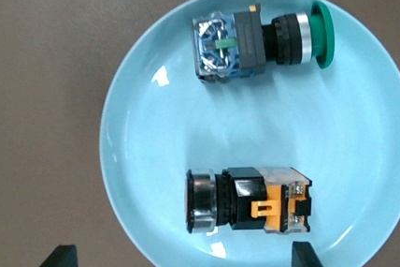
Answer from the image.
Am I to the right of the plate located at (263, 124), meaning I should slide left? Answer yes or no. no
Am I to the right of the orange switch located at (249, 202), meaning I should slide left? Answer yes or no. no
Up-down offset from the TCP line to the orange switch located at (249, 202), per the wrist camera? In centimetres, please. 1.3 centimeters up
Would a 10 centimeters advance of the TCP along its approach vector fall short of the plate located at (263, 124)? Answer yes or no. no
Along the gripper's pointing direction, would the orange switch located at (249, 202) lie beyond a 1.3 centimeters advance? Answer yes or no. yes
